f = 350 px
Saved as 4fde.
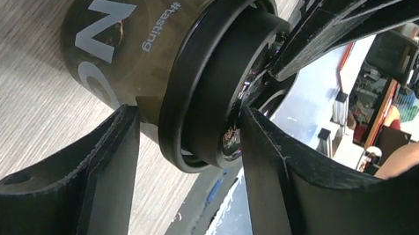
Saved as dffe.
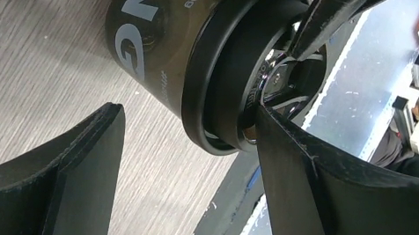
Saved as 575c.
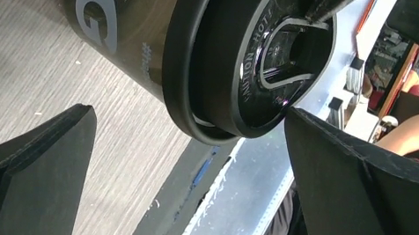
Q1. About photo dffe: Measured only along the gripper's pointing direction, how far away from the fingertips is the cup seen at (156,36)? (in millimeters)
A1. Roughly 30 mm.

